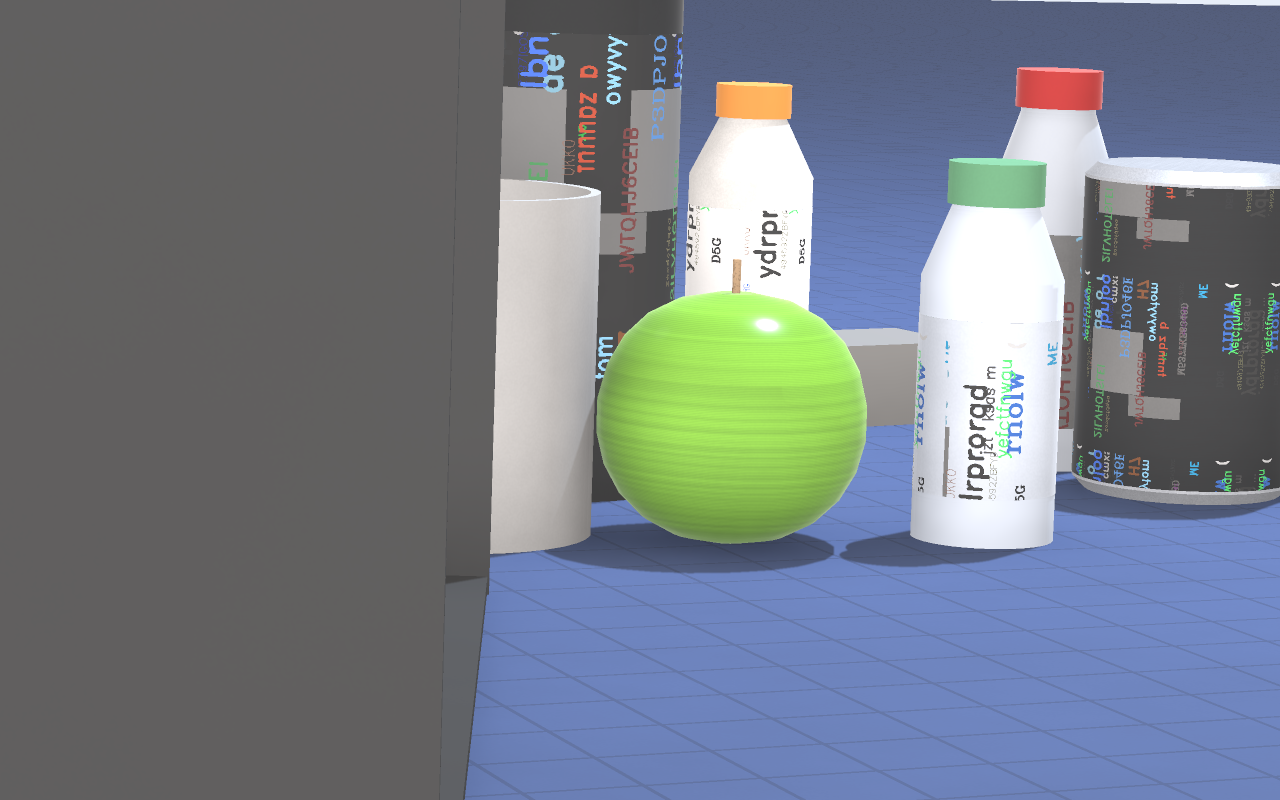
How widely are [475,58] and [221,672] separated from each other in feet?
1.64

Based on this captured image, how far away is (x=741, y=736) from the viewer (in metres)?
0.96

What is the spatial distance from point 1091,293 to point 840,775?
1.498 feet

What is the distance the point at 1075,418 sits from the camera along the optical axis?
4.490 ft

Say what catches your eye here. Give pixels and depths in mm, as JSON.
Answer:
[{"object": "can", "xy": [1179, 331], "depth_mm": 1330}]

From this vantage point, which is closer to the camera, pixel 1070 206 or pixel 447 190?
pixel 447 190

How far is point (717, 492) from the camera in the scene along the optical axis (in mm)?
1201

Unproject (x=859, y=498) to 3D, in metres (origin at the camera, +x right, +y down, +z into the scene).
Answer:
(0.072, 0.032, 1.331)

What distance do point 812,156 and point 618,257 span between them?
160.3 centimetres

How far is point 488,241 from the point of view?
1123 mm

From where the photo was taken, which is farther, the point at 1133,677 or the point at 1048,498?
the point at 1048,498

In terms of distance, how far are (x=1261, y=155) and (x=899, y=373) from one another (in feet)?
5.25

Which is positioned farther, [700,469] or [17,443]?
[700,469]

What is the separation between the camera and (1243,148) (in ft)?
10.26

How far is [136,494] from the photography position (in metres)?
0.63

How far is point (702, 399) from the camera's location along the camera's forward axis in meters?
1.20

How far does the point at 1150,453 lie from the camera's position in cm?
133.8

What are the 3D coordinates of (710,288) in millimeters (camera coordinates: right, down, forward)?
(28, -44, 1600)
